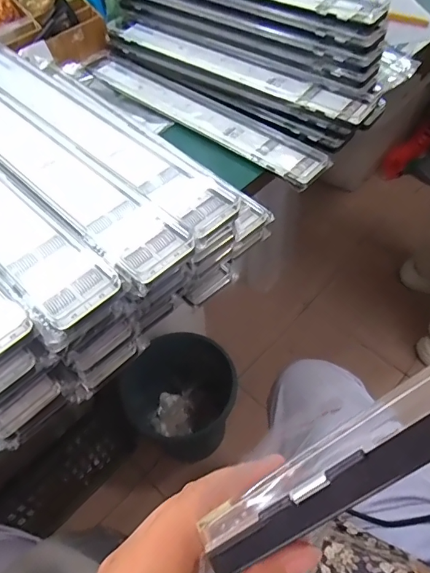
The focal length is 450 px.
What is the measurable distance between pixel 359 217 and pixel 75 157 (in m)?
1.076

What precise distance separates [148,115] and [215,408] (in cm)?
63.8

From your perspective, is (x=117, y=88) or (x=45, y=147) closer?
(x=45, y=147)

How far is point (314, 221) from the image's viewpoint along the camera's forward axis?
4.396 ft

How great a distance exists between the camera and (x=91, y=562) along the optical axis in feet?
1.543

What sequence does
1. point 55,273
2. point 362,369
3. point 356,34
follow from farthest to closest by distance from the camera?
point 362,369, point 356,34, point 55,273

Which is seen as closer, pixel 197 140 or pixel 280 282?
pixel 197 140

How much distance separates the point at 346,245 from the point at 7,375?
1163 millimetres

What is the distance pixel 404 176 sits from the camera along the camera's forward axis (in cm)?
144.6

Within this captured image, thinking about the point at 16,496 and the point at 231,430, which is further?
the point at 231,430

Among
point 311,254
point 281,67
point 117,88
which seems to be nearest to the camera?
point 281,67

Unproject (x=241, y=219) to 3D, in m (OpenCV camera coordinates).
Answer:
(0.029, -0.075, 0.505)

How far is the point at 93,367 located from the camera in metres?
0.363

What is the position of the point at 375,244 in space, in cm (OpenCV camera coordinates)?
(46.9, -12.3, 130.8)

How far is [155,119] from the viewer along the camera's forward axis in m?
0.671

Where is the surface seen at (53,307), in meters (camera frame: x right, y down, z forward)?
(-0.113, 0.015, 0.314)

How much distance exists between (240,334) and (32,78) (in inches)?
29.66

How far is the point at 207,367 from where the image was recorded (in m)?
0.983

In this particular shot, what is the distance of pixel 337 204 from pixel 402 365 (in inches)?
19.76

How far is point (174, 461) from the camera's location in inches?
40.85

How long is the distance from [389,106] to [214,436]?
1.064 m

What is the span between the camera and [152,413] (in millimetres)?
1014

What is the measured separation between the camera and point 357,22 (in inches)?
20.98
